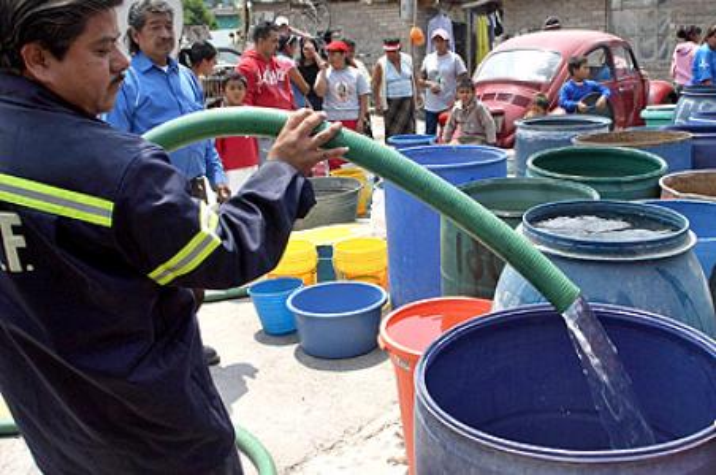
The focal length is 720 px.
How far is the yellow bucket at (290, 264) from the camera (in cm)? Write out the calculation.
Edge pixels: (267, 275), (316, 275)
Physical size ~ 30.3 cm
Size in the image = 316 - 267 = 49 px
Depth = focal length * physical size / size in the image = 720 * 30.3 / 49 = 445.2 cm
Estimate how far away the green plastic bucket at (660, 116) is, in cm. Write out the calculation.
Edge pixels: (640, 116), (675, 114)
Physical size ~ 33.0 cm
Size in the image = sqrt((675 - 640)**2 + (116 - 114)**2) = 35 px
Depth = focal length * physical size / size in the image = 720 * 33.0 / 35 = 678.9 cm
